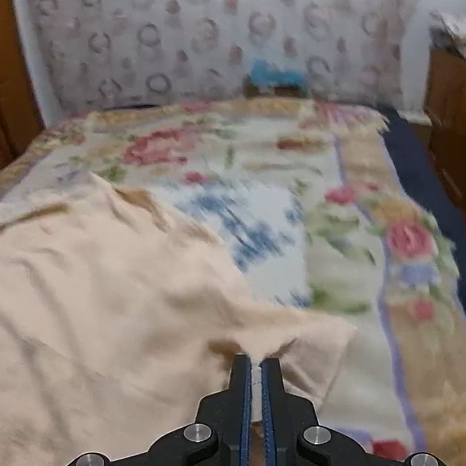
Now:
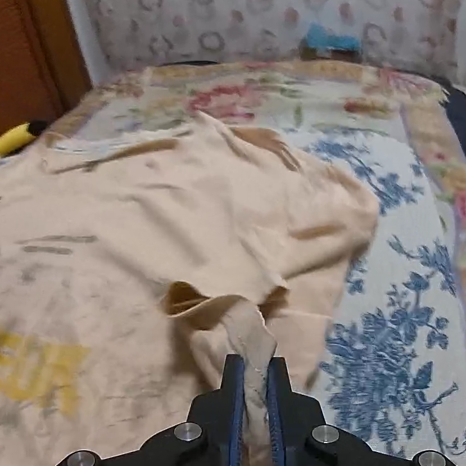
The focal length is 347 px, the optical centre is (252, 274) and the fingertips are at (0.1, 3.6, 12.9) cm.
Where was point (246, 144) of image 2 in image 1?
[125, 206]
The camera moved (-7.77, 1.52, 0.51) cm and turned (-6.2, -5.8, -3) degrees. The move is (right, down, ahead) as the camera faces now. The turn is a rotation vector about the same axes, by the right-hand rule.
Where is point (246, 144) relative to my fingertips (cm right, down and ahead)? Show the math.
In image 1: (125, 206)
Lens distortion: too large to triangulate
Depth: about 30.3 cm
Right of the camera: about -0.6 cm
Down from the camera: about -12.0 cm
From the fingertips = (right, down, depth) - fingertips = (-0.6, -12.0, 30.3) - (0.1, 3.6, 12.9) = (-0.7, -15.6, 17.4) cm
Would closing now pinch that exact spot? no
